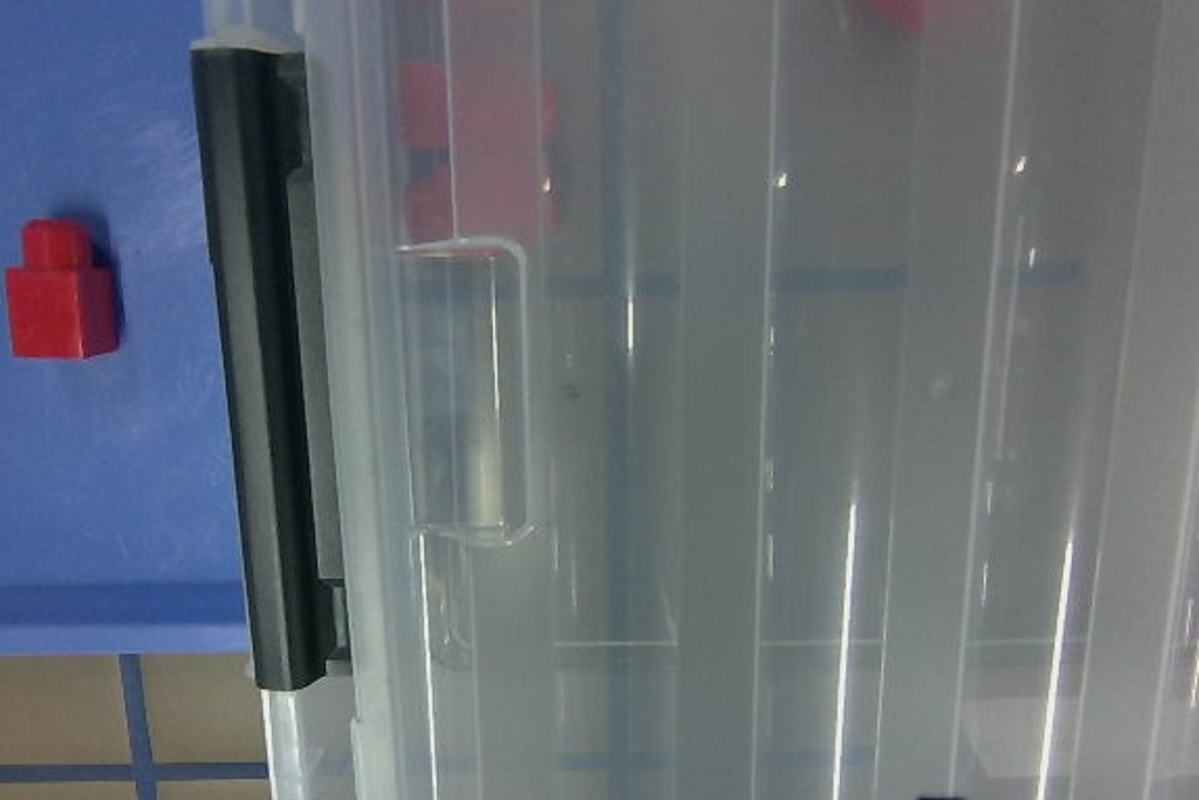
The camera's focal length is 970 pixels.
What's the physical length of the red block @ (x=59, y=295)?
6 cm
